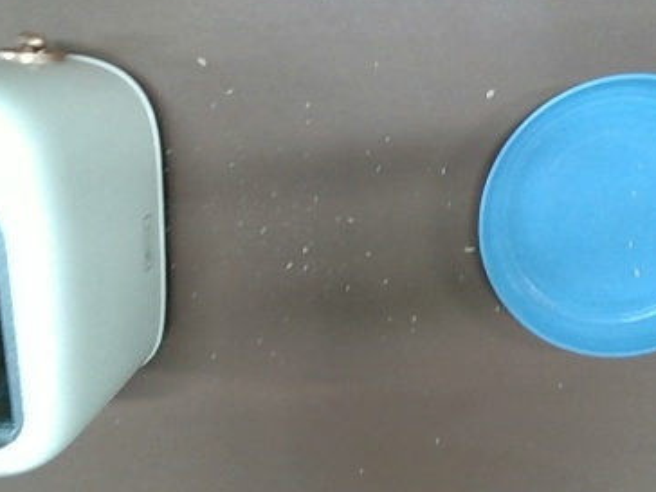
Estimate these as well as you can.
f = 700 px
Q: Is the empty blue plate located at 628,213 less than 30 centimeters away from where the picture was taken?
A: no
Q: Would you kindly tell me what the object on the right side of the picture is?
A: A blue plate
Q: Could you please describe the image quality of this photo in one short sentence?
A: The image is somewhat soft and grainy, with a bright overexposed area at the left edge.
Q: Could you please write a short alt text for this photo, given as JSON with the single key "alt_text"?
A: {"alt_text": "Top-down view of a brownish-grey surface scattered with crumbs, with a pale rounded appliance on the left and a blue plate on the right."}
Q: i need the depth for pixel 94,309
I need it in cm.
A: around 41.2 centimeters
